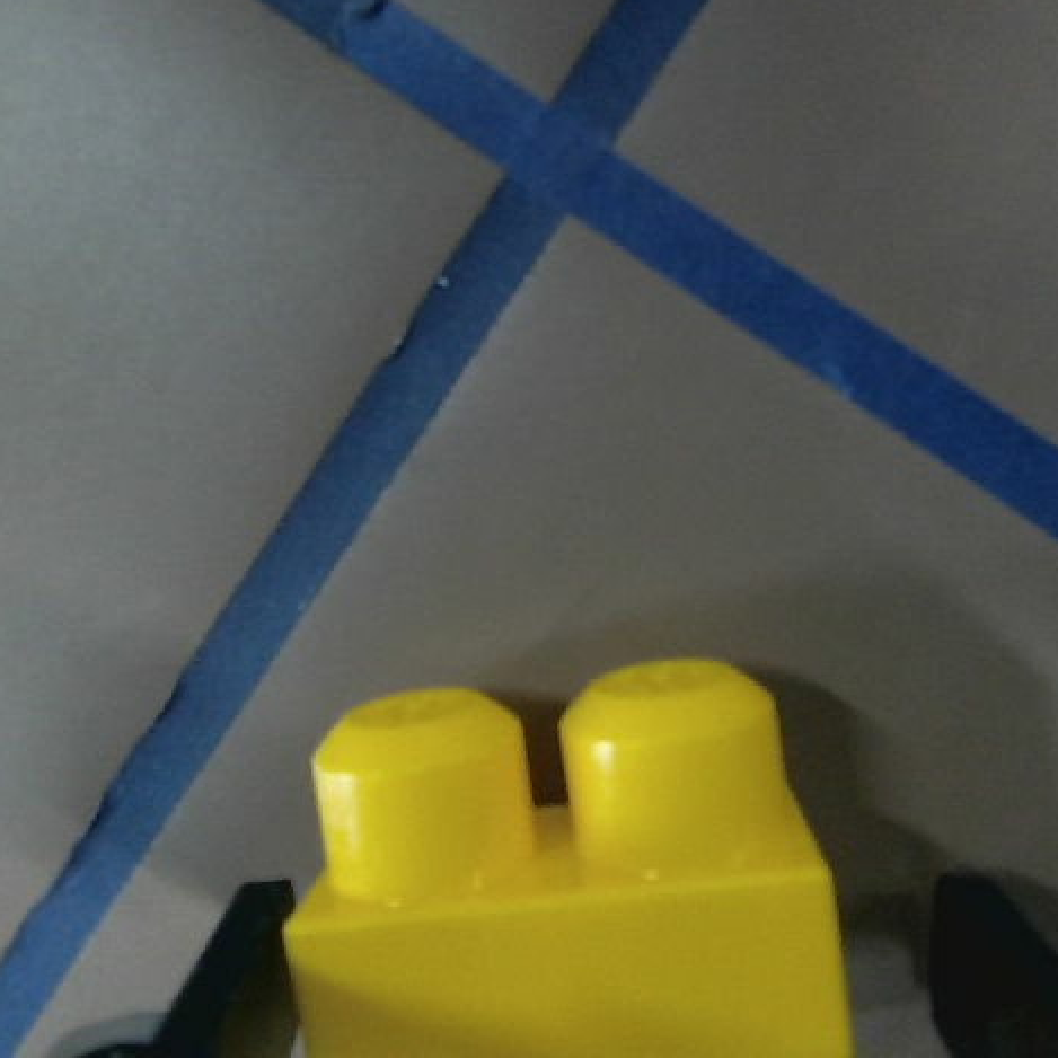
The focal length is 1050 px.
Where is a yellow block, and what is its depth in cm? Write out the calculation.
Location: (650, 917)
Edges: (328, 859), (822, 859)
Apparent size = 822 - 328 = 494 px
Physical size ~ 5.9 cm
Depth = focal length * physical size / apparent size = 1050 * 5.9 / 494 = 12.5 cm
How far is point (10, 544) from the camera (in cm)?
15.2
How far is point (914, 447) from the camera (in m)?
0.14
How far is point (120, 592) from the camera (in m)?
0.15
